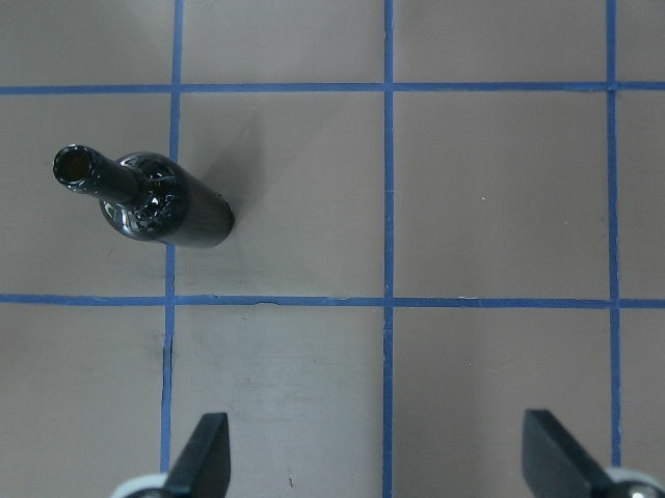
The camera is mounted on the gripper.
(1) Distance of the spot at (471, 397) from the lens? Tell me briefly.
Solution: 20.2 inches from the camera.
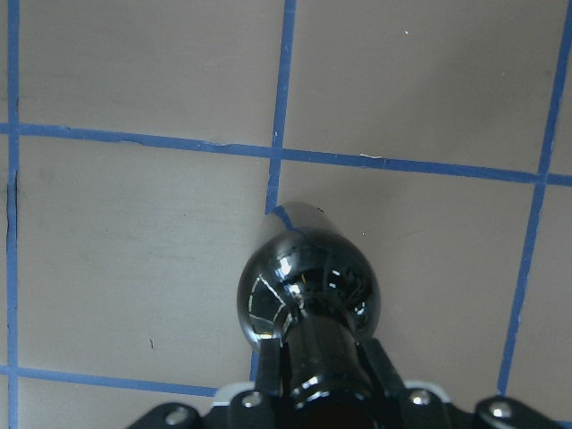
(2) Distance of the spot at (53, 208) from the lens? Tell me briefly.
Solution: 15.2 inches from the camera.
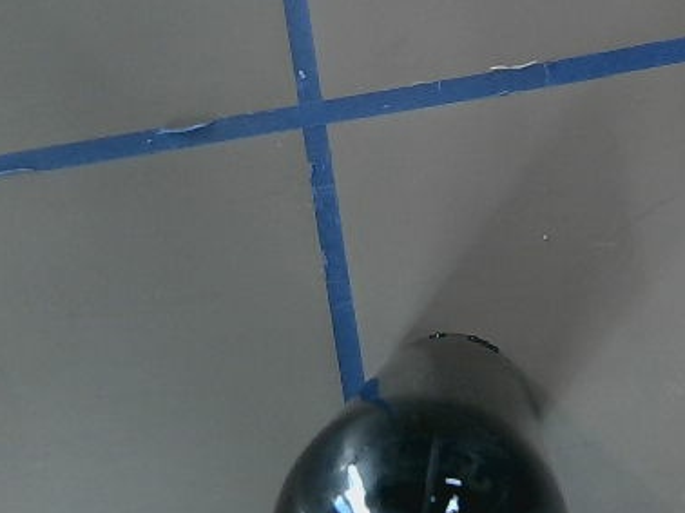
(3) Distance of the spot at (535, 454) from the lens? Tell me briefly.
Solution: 7.9 inches from the camera.
